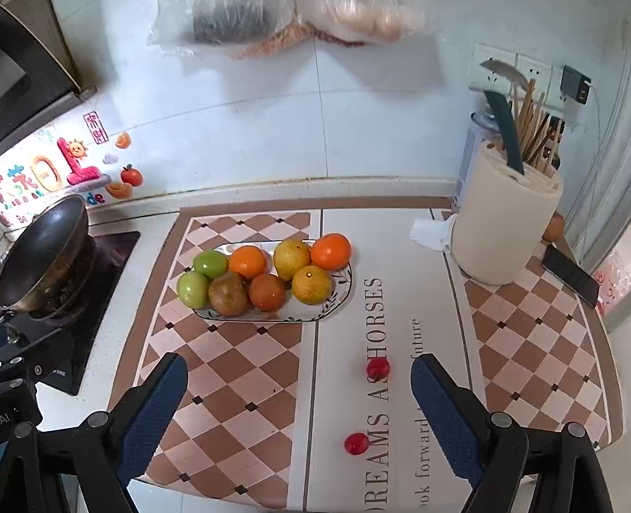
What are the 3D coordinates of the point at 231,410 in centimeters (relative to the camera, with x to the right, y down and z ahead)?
(-11.4, 21.2, 36.5)

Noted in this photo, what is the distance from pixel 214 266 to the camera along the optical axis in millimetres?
469

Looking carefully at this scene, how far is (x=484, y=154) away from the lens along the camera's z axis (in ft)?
1.204

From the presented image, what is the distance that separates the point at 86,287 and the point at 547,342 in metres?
0.888

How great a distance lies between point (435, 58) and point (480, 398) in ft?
1.722

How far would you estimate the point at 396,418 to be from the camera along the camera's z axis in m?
0.344

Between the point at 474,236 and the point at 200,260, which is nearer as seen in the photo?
the point at 474,236

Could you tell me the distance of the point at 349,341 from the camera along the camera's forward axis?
0.423 m

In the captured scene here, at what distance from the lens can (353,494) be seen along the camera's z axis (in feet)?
0.929

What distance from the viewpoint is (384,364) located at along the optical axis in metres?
0.373

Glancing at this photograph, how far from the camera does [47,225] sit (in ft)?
1.698

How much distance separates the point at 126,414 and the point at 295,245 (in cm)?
40.3

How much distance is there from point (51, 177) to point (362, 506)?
97.2 cm

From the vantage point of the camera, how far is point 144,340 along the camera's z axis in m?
0.443

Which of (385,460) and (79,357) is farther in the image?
(79,357)

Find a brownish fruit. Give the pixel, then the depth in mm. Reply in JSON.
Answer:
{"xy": [228, 294], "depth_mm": 416}

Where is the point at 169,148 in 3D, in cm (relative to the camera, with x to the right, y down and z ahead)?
(-29.6, -22.5, 54.0)

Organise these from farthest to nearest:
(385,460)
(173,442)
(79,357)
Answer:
(79,357)
(173,442)
(385,460)

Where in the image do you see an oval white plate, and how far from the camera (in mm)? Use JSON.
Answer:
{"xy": [339, 303], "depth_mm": 431}

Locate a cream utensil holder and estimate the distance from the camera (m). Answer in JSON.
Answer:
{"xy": [505, 230], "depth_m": 0.376}
